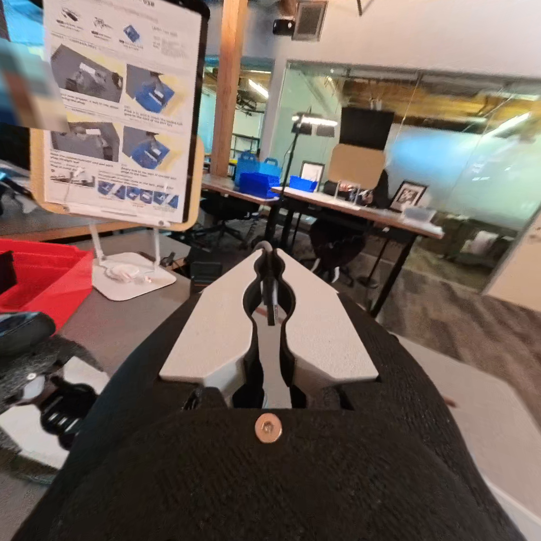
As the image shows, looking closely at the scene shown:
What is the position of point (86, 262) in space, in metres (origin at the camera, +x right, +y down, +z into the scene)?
(-0.373, -0.016, 0.461)

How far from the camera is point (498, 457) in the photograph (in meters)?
0.374

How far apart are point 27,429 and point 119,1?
72.5cm

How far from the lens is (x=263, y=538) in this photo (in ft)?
0.121

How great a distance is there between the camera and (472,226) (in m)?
3.178

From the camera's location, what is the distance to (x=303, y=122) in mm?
1508

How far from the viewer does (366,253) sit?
12.726ft

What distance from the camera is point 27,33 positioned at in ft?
14.191

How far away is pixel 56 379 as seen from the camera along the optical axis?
27.5cm

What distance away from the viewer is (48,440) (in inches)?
9.22

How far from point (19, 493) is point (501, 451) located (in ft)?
2.191

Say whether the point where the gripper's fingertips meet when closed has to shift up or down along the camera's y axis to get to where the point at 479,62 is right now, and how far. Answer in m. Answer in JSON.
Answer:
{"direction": "up", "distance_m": 2.341}

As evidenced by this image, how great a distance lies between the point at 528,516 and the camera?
23.7 cm

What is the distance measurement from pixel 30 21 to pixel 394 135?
272.46 inches

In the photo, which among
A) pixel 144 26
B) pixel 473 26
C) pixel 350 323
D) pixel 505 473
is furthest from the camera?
pixel 473 26

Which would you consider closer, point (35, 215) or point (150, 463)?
point (150, 463)

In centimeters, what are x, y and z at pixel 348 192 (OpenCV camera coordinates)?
(66.3, -66.3, 192.4)

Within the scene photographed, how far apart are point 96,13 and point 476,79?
396.1 cm

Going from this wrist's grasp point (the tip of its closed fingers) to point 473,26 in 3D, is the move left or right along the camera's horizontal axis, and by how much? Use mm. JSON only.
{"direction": "right", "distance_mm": 2239}

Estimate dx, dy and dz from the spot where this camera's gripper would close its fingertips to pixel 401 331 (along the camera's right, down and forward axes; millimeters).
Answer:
(1137, 544, 1810)

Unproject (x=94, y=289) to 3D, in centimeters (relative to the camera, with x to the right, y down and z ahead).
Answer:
(-41.0, 4.4, 52.8)

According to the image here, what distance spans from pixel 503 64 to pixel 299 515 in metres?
4.244

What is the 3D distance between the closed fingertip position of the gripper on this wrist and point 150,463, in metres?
0.122

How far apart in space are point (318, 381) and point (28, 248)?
647mm

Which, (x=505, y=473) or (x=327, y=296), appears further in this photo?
(x=505, y=473)

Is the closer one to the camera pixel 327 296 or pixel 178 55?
pixel 327 296

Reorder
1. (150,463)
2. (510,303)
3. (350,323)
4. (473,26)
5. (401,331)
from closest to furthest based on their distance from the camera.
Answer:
(150,463)
(350,323)
(401,331)
(473,26)
(510,303)
